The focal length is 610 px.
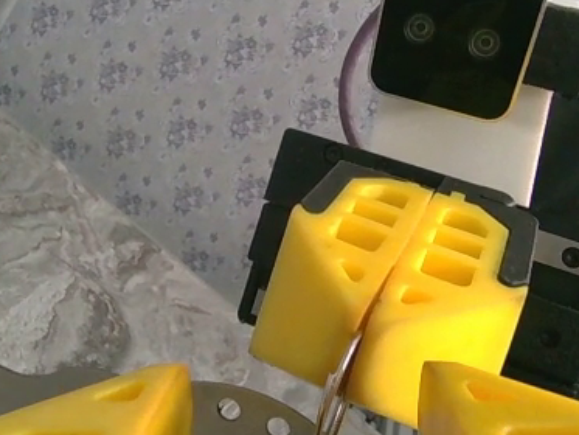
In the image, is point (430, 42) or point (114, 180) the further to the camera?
point (114, 180)

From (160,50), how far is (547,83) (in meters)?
0.655

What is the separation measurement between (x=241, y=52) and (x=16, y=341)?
414 mm

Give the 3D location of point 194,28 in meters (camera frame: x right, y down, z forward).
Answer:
(-0.117, -0.232, 0.736)

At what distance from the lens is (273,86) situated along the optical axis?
0.735m

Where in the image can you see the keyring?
(332, 400)

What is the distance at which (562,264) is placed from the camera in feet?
0.573

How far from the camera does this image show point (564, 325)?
0.169m

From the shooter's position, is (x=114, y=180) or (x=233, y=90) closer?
(x=233, y=90)

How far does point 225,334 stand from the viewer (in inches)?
26.96

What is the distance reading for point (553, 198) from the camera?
0.233 m

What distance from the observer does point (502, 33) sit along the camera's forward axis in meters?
0.158

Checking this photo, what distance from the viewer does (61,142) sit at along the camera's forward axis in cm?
81.8

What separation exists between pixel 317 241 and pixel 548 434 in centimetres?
5.8

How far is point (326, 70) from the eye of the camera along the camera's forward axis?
0.716 m

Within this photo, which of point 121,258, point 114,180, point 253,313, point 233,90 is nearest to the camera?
point 253,313

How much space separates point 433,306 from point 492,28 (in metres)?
0.087

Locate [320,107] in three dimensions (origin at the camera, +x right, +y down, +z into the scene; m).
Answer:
(0.037, -0.133, 0.730)
